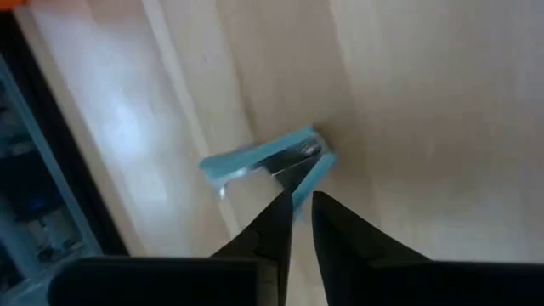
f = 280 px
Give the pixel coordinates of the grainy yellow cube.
I can't spot any grainy yellow cube.
